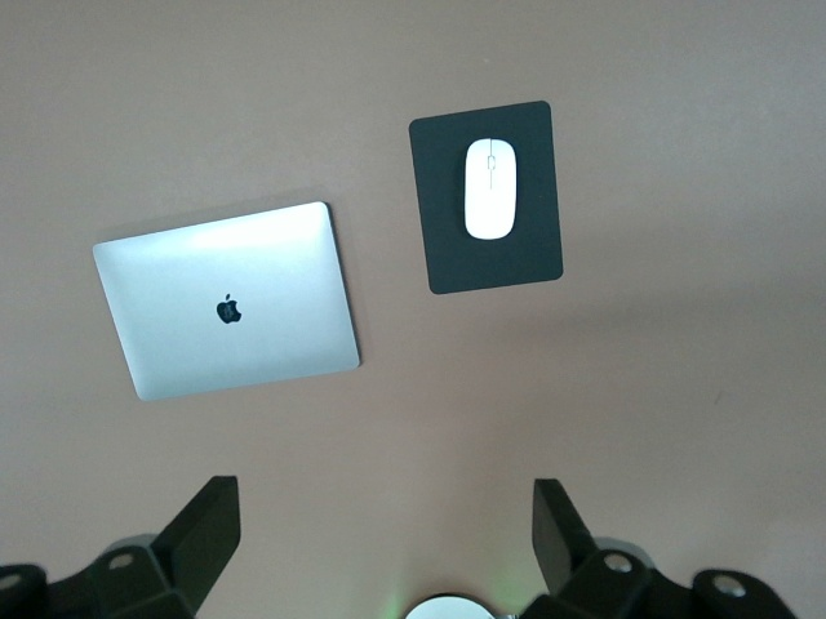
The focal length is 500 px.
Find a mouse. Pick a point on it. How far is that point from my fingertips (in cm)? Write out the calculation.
Where the fingertips would meet: pixel (385, 504), depth ≈ 16.4 cm
Mouse: pixel (491, 190), depth ≈ 56.7 cm
Forward = object depth - fingertip depth = 56.7 - 16.4 = 40.3 cm
Right of the fingertips ≈ 9.4 cm
Down from the fingertips ≈ -20.4 cm
Total distance = sqrt(forward^2 + right^2 + down^2) = sqrt(40.3^2 + 9.4^2 + (-20.4)^2) = 46.1 cm
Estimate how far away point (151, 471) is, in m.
0.697
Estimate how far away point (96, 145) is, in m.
0.603
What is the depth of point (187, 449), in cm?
68.8
